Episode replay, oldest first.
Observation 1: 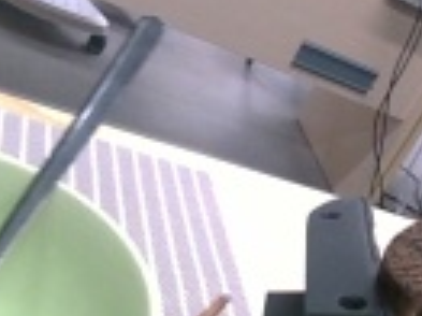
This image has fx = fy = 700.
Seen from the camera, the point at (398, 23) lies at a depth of 1.6 m.
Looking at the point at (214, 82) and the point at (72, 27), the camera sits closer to the point at (72, 27).
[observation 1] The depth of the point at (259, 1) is 1.5 m.
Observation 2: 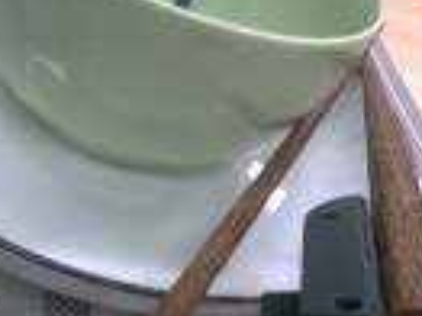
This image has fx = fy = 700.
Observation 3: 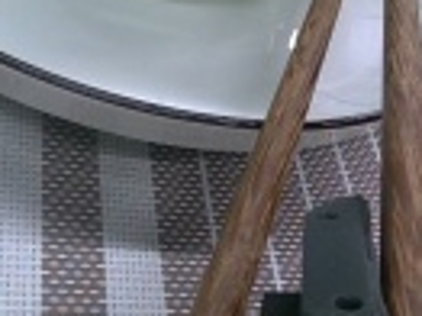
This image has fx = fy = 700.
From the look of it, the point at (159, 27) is 0.2 m from the camera.
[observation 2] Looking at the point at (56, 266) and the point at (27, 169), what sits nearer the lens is the point at (56, 266).
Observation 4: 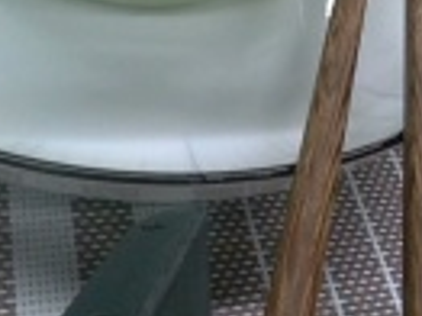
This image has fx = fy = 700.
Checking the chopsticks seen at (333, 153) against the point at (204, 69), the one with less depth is the chopsticks seen at (333, 153).
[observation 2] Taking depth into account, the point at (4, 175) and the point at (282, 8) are 0.1 m apart.
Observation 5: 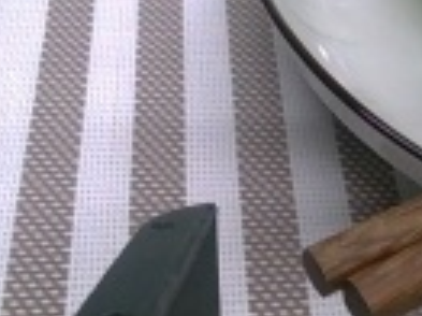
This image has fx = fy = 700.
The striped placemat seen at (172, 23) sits 0.2 m from the camera.
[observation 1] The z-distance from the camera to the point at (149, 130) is 1.8 m.
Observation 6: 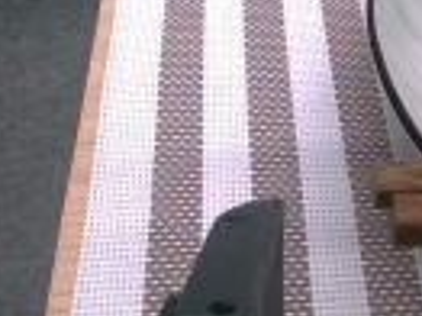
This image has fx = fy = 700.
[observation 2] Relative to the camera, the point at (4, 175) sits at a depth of 0.2 m.
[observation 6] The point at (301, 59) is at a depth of 0.2 m.
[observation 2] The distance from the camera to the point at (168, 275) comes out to 0.2 m.
